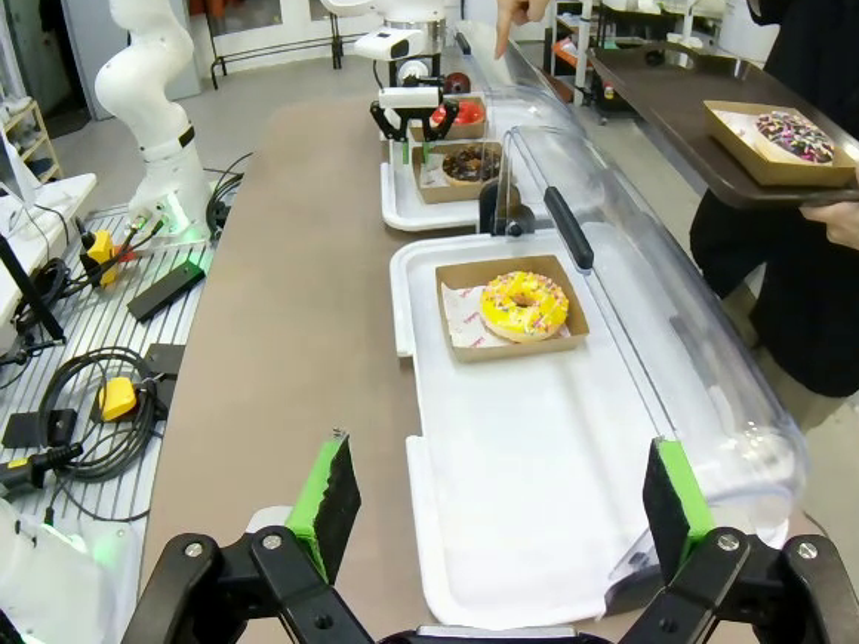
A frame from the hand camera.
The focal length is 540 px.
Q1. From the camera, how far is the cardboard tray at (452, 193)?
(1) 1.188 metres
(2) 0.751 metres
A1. 2

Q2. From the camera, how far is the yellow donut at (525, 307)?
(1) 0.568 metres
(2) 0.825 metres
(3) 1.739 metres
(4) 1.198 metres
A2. 1

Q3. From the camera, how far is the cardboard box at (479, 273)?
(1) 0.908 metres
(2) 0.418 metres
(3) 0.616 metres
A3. 3

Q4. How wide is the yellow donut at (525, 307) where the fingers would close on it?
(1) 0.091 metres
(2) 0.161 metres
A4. 1

